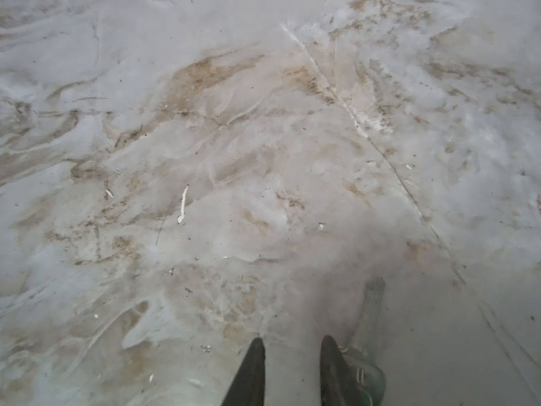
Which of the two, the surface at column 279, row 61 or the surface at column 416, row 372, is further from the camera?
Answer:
It would be the surface at column 279, row 61.
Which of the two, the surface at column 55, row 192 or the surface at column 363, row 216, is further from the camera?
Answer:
It would be the surface at column 55, row 192.
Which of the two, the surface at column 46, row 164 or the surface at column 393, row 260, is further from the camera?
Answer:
It would be the surface at column 46, row 164.
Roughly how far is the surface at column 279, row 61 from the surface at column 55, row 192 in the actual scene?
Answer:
I'd say 0.144m.
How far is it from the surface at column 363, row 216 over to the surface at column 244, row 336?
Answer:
Roughly 0.077m.
